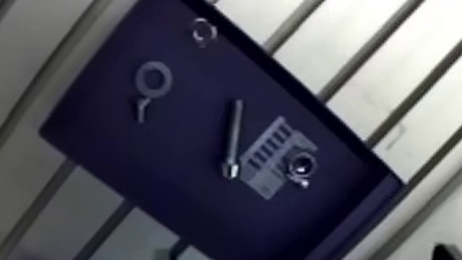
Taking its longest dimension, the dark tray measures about 214 mm.
